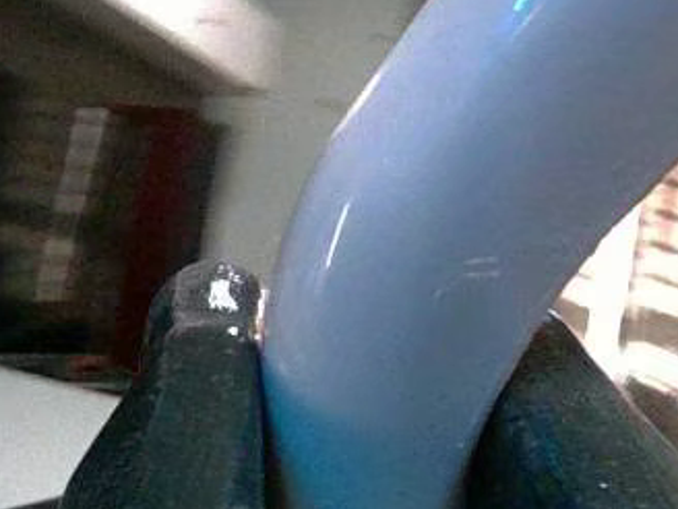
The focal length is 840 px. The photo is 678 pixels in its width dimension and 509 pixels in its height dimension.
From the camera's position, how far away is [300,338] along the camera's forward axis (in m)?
0.069

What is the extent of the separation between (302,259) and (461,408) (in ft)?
0.057

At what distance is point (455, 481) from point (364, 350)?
0.045ft

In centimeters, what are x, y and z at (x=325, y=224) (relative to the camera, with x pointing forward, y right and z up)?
(6.7, -0.1, 0.2)

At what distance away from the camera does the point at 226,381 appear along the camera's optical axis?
2.76 inches

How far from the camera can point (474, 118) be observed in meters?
0.062

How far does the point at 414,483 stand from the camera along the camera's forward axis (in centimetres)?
6.9

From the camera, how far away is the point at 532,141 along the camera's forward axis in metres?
0.062

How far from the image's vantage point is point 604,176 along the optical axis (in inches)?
2.50

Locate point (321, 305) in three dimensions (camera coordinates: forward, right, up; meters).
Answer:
(0.067, -0.002, -0.004)

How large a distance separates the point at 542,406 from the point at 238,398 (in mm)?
24

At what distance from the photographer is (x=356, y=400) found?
6.6 cm

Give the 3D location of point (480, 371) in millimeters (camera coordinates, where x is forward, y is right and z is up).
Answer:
(65, 11, -9)

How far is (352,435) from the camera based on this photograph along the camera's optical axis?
0.068m

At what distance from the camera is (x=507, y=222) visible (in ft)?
0.205
